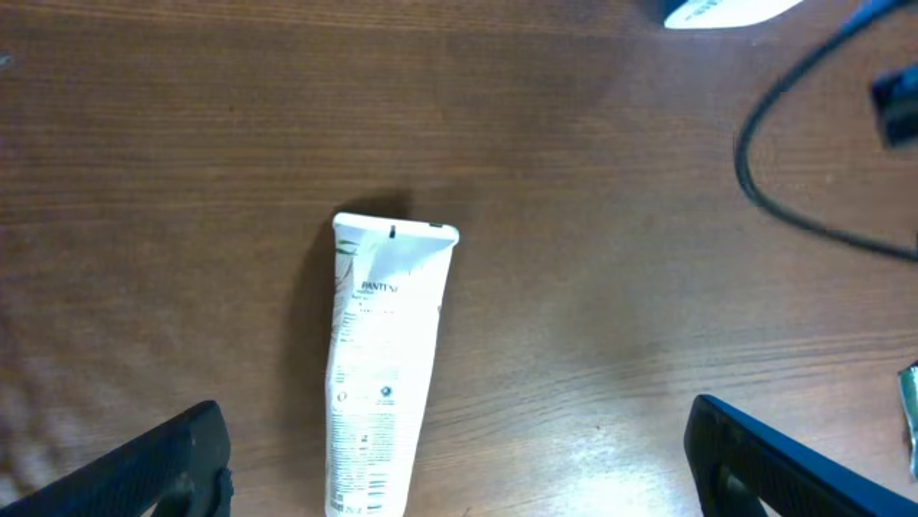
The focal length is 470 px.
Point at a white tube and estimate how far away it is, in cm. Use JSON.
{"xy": [393, 252], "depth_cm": 26.9}
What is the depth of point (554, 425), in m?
0.350
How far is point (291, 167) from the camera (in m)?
0.272
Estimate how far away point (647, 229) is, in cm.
34.1
